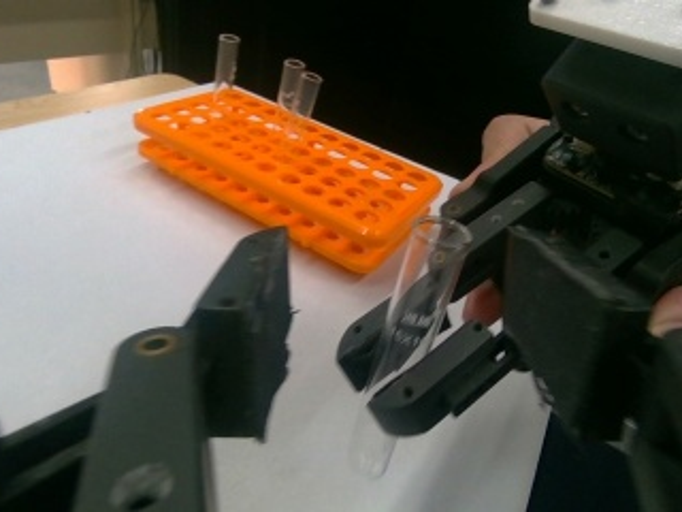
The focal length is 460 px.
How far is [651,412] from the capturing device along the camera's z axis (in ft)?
0.215

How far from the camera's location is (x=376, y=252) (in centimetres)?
33.2

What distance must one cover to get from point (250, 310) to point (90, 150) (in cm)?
41.5

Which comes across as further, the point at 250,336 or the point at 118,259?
the point at 118,259

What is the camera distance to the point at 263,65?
133.3 cm

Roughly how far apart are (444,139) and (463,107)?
0.085m

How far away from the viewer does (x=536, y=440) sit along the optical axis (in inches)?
10.13

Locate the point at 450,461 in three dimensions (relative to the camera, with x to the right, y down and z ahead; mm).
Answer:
(57, 107, 238)

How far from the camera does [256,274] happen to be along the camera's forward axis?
0.084 meters

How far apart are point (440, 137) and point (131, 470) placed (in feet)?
3.564

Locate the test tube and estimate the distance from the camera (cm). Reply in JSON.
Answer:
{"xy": [416, 310], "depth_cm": 12.4}

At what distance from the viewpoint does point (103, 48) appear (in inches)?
63.73

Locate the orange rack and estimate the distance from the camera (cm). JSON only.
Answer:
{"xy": [295, 171], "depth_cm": 35.3}

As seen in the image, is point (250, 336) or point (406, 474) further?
point (406, 474)

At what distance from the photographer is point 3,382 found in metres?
0.229

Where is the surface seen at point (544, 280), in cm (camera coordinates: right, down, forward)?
(3.8, 0.5, 8.6)

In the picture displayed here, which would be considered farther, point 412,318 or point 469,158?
point 469,158

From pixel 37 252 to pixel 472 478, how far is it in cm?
29.8

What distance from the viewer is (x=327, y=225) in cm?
32.2
